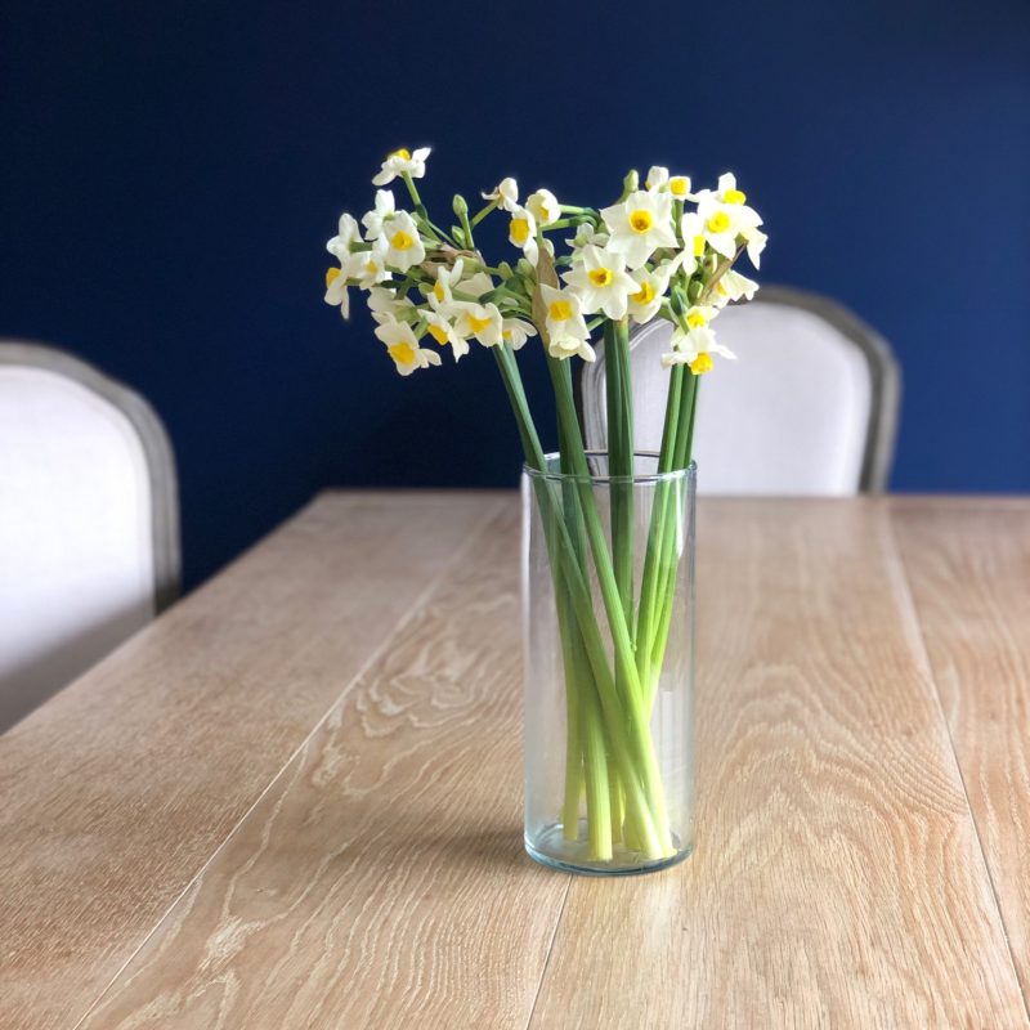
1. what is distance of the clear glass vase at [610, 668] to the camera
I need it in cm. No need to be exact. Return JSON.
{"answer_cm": 122}
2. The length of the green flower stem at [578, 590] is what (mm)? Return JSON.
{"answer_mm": 298}
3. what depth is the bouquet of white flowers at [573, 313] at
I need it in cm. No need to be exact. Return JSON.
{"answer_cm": 114}
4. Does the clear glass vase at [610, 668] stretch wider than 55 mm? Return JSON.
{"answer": true}
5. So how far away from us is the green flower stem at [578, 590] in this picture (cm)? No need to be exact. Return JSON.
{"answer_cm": 122}
